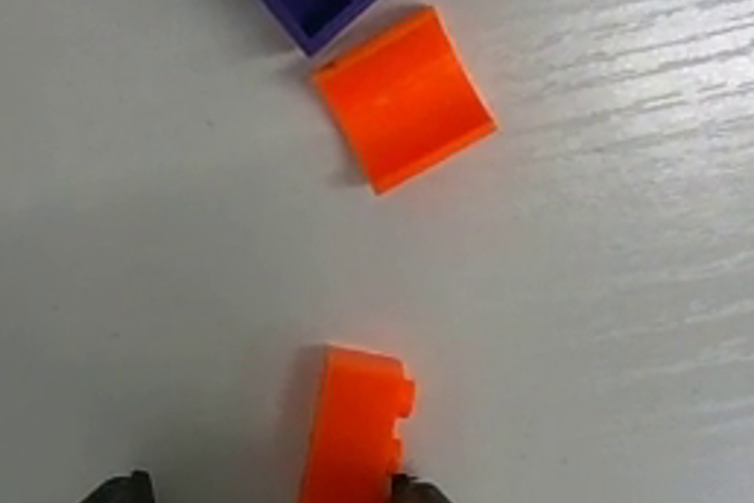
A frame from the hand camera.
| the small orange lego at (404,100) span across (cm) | 1.6 |
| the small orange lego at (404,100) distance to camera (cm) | 13.2 |
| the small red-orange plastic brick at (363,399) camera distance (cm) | 14.4 |
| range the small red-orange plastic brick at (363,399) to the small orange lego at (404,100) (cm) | 3.7 |
